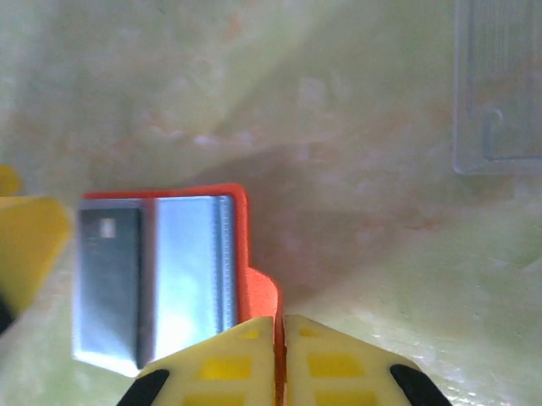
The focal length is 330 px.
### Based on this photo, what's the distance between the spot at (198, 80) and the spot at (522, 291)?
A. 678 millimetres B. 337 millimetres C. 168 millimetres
C

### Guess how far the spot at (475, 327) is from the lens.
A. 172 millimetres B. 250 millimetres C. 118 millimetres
C

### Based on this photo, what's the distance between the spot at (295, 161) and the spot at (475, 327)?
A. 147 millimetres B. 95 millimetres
B

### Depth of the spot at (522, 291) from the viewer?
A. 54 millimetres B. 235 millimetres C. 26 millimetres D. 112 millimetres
D

